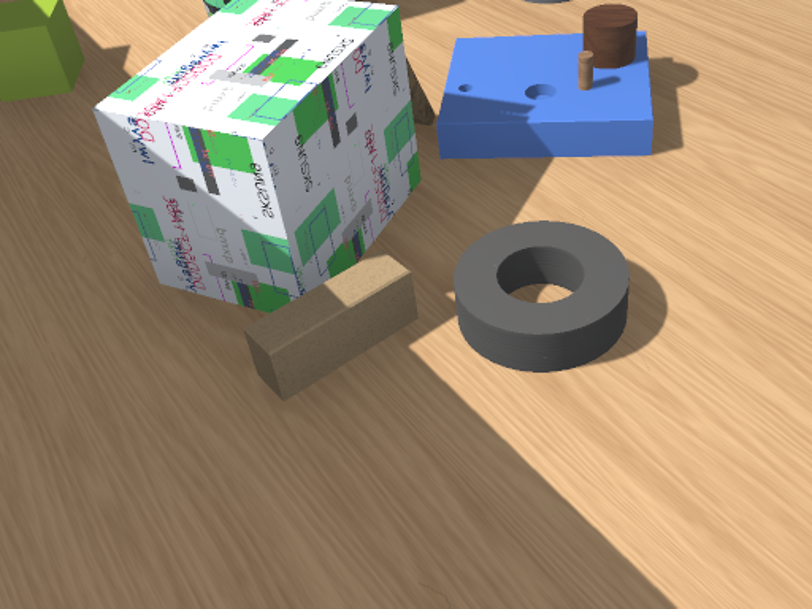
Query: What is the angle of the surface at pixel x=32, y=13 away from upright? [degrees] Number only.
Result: 90
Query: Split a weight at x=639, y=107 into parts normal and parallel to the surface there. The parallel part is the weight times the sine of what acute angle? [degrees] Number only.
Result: 0
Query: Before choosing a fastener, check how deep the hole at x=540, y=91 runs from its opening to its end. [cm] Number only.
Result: 0.6
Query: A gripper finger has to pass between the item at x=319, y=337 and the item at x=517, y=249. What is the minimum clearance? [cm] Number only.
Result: 1.5
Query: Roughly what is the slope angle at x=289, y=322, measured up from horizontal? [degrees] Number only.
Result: 0
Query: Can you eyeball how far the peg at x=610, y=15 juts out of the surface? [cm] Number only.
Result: 2.1
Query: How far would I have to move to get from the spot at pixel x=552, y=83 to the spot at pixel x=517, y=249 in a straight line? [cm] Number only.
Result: 12.5
